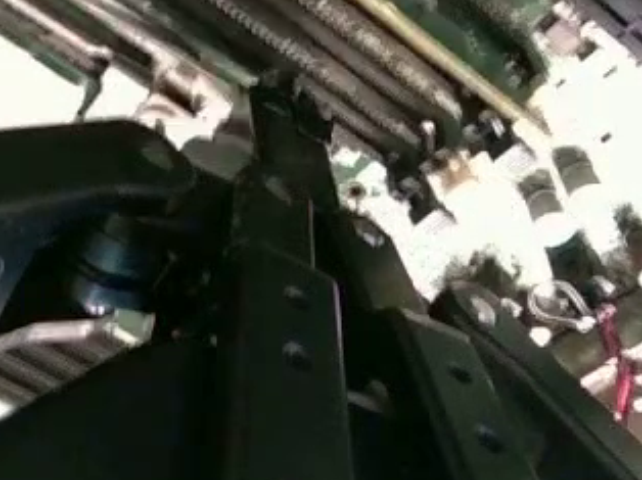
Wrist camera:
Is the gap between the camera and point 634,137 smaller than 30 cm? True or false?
True.
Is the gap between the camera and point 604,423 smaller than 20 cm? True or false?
True.
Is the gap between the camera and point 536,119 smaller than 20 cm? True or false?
True.
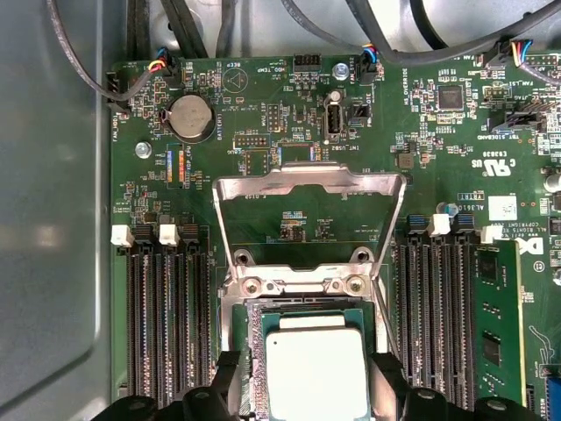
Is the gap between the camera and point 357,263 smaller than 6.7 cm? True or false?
False.
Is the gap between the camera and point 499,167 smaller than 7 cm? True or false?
False.
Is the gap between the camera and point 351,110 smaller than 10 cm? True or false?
False.
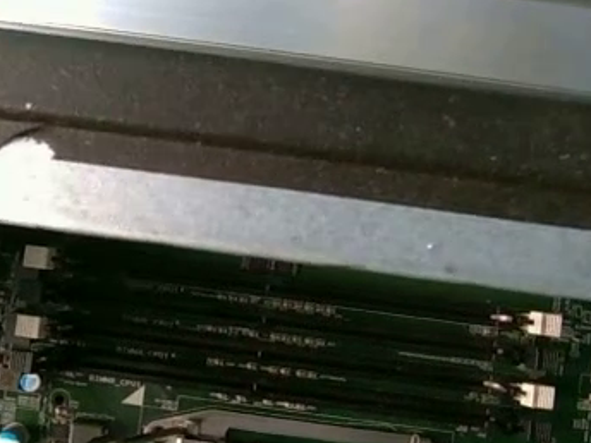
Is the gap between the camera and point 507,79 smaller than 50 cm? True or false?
True.
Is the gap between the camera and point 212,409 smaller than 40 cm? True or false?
True.
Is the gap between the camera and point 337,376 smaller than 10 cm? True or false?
False.
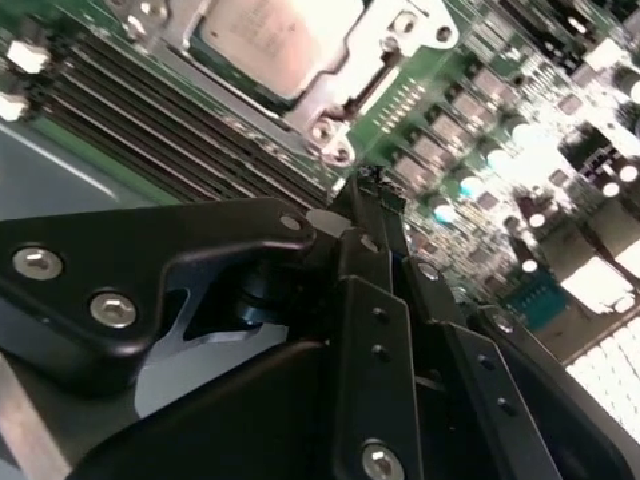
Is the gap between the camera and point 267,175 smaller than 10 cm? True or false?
False.
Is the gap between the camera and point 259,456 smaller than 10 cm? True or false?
True.
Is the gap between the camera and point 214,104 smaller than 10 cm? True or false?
False.
